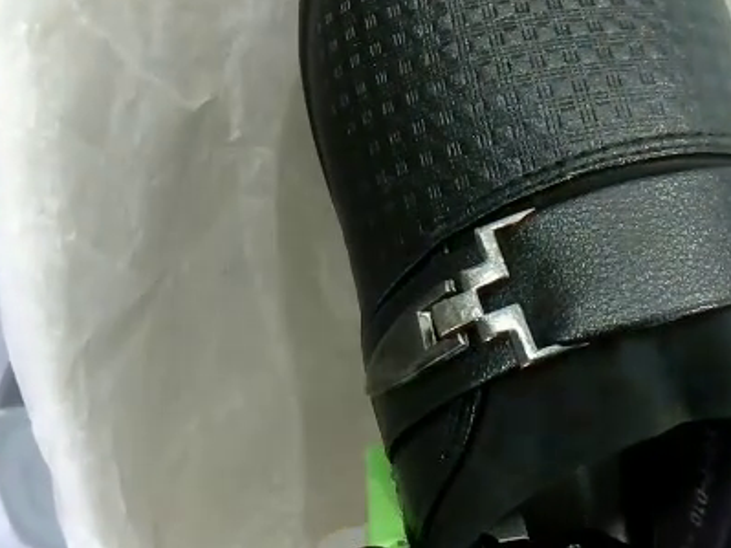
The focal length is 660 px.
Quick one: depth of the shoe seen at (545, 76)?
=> Around 10 cm.
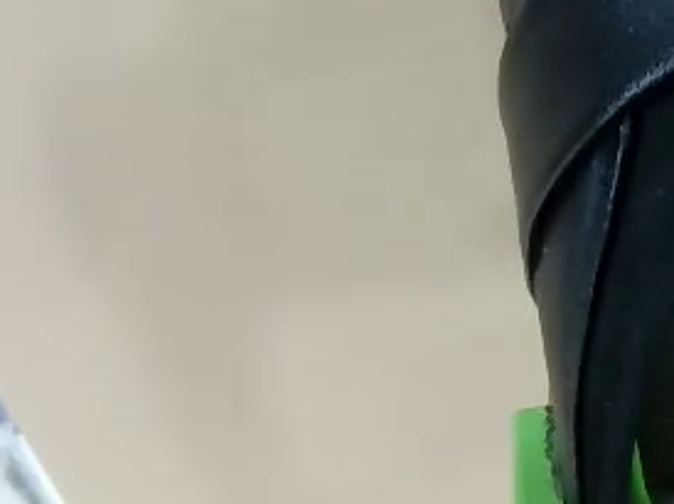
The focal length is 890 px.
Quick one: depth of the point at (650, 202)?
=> Around 8 cm.
